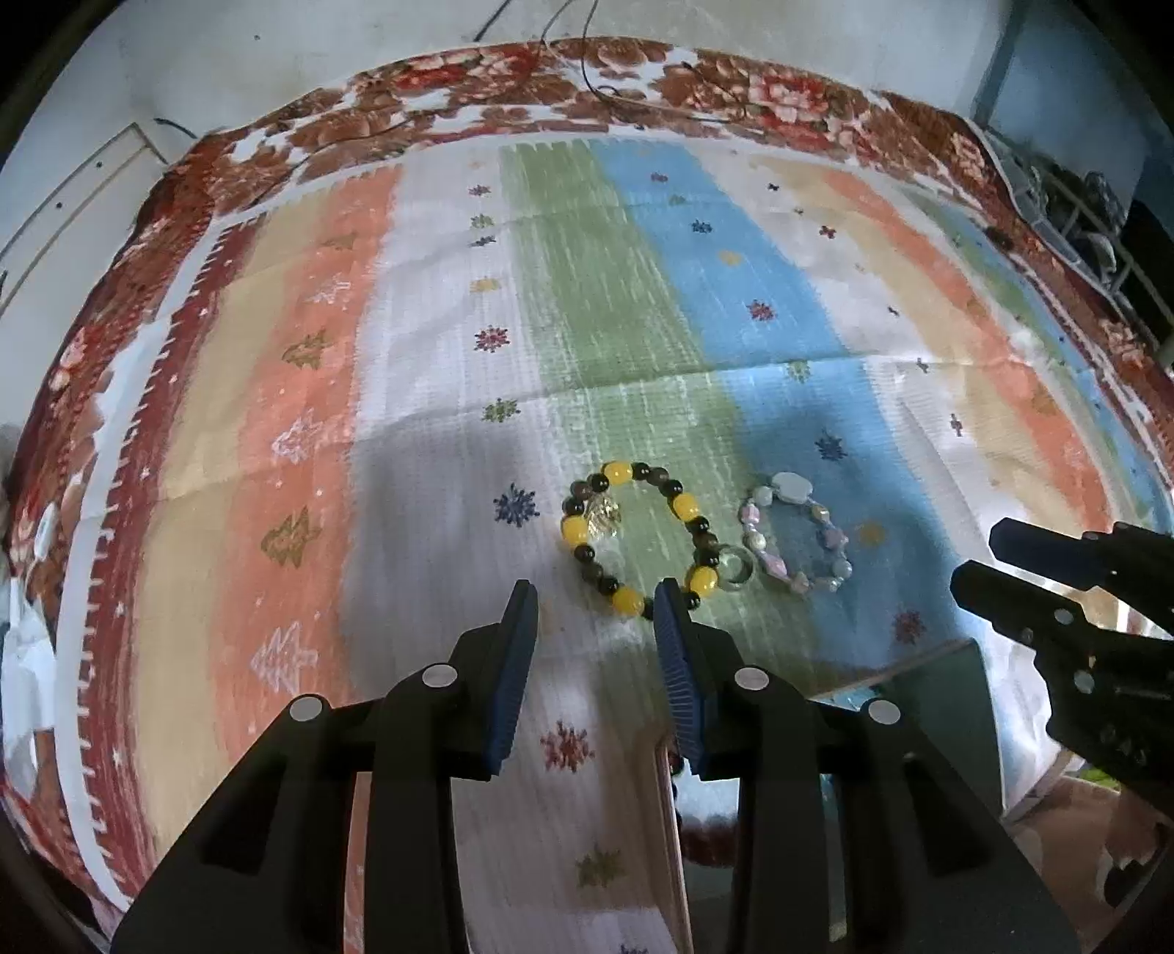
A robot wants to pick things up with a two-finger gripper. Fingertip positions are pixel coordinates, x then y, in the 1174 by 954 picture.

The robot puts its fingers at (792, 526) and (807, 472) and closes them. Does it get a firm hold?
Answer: Yes

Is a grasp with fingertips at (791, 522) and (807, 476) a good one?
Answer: Yes

